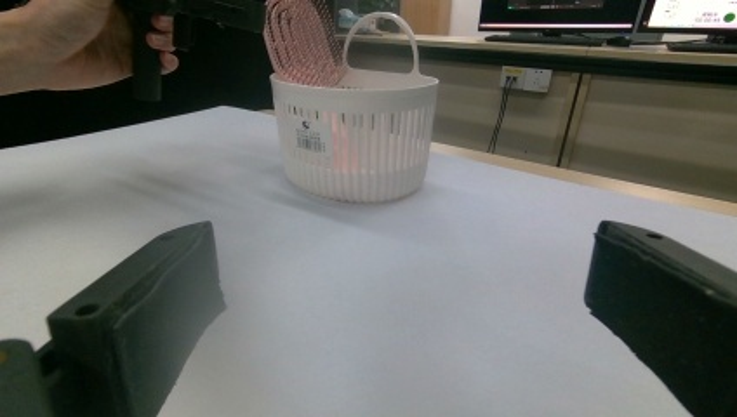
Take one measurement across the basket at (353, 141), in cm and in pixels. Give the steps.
True size: about 14.3 cm
Edge pixels: (276, 120), (435, 100)
Size in the image = sqrt((435 - 276)^2 + (120 - 100)^2) = 160 px
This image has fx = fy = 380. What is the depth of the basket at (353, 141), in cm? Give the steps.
Depth = focal length * true size / size in the image = 380 * 14.3 / 160 = 34.0 cm
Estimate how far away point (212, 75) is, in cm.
122.0
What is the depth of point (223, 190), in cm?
36.6
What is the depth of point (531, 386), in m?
0.175
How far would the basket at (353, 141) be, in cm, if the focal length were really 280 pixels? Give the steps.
Depth = focal length * true size / size in the image = 280 * 14.3 / 160 = 25.0 cm
